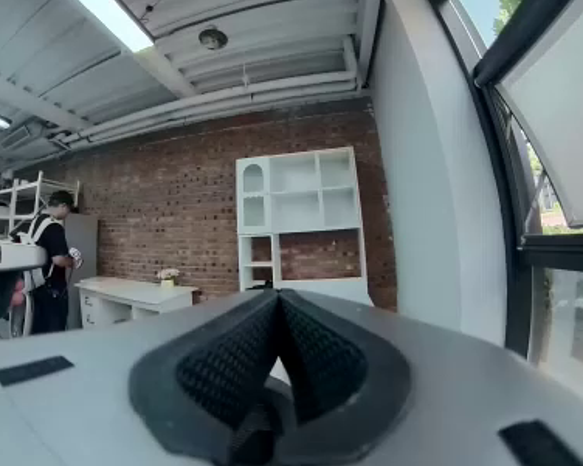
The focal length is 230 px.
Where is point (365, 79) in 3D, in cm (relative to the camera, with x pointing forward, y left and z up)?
(181.4, -70.2, 138.5)

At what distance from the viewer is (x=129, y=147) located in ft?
7.99

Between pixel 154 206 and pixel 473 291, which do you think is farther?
pixel 154 206

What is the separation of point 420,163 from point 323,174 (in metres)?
0.94

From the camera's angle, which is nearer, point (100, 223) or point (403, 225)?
point (403, 225)

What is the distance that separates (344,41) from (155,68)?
1.67 metres

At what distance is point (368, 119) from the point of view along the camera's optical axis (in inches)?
78.22

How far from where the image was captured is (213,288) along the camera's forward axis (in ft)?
7.38

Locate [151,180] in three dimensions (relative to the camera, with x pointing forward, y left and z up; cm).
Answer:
(236.7, 159.1, 54.1)

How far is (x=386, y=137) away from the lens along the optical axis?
1.73m

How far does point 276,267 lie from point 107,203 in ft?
7.59

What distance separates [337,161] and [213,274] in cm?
157.5

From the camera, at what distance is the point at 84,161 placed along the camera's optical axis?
2593 millimetres

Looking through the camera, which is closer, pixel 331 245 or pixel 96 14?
pixel 96 14

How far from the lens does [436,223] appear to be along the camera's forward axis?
3.559ft

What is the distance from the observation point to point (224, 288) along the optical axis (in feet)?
7.33

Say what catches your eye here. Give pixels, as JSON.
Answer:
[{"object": "desk", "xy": [310, 287]}]

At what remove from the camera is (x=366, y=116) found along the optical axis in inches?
78.28
